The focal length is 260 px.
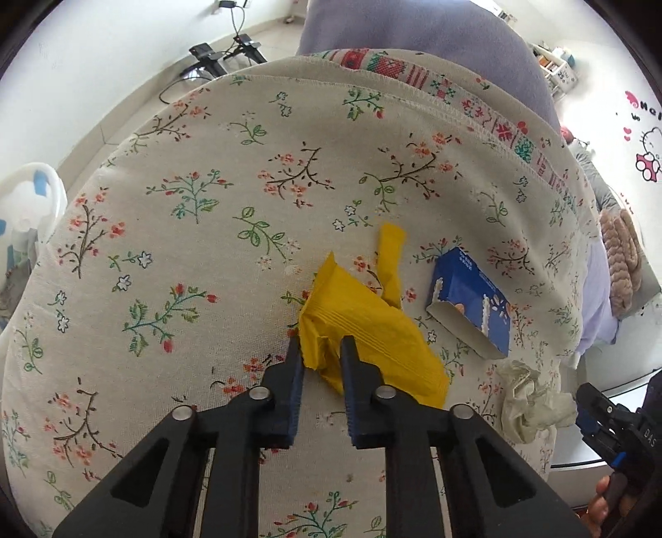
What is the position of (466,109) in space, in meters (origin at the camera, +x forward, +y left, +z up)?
(0.131, -0.104, 0.122)

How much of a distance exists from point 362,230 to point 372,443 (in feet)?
0.473

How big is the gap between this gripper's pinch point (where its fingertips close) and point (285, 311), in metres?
0.027

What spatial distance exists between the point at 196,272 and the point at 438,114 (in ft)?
0.607

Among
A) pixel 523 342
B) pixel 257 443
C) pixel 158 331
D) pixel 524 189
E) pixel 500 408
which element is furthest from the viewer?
pixel 523 342

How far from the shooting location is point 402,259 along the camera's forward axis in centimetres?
18.6

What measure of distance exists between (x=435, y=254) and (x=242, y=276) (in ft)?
0.512

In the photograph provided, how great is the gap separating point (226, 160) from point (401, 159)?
12.5 centimetres

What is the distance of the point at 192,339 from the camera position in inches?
4.39

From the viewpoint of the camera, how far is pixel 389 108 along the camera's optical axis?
14.2 centimetres

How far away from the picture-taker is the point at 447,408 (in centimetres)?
15.2

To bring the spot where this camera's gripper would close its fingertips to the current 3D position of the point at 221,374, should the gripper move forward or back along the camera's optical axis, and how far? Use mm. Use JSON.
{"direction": "back", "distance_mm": 20}

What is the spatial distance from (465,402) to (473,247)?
0.430 ft

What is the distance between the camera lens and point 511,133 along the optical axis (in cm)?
13.0

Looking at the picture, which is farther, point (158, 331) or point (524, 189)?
point (524, 189)

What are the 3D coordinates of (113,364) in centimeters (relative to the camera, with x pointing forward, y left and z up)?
(8.8, 10.4, -4.3)

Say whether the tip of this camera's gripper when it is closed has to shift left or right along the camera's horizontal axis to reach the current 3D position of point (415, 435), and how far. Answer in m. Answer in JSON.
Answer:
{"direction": "right", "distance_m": 0.026}

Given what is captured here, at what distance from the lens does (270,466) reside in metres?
0.100

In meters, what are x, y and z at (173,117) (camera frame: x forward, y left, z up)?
(0.148, 0.121, 0.131)

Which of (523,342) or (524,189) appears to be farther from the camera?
(523,342)

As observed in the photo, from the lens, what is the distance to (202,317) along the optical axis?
117 mm

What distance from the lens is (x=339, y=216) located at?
0.582 ft

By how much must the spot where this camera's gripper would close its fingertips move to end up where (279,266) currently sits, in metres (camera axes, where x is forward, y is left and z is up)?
(0.014, 0.025, 0.042)

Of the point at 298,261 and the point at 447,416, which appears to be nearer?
the point at 447,416

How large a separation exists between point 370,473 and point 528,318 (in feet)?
0.836

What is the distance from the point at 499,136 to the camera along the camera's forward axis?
0.134 m

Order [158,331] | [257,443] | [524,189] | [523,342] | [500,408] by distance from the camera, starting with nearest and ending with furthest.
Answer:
[257,443] < [158,331] < [524,189] < [500,408] < [523,342]
